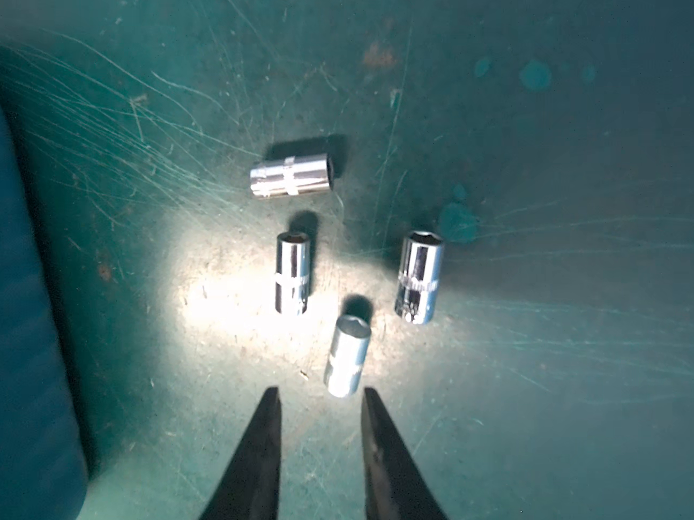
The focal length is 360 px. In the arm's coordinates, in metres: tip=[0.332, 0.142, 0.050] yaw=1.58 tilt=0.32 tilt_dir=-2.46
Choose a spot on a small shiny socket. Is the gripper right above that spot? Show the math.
Small shiny socket: at (350, 344)
Where the gripper would land: (330, 353)
Gap right in the picture ≈ 0.007 m
Gap up in the picture ≈ 0.005 m
Picture right, in the arm's axes = (cos(yaw), sin(yaw)) = (cos(1.58), sin(1.58)) = (-0.009, 1.000)
Picture up, in the arm's axes = (-sin(yaw), cos(yaw)) = (-1.000, -0.009)
Move = gap right × picture right + gap up × picture up = 0.007 × (-0.009, 1.000) + 0.005 × (-1.000, -0.009) = (-0.005, 0.007) m
Goal = tip + move = (0.332, 0.142) + (-0.005, 0.007) = (0.327, 0.149) m
Distance to move = √((-0.005)² + 0.007²) = 0.009 m
Lined up (within 0.02 m)? 0.009 < 0.02, so yes
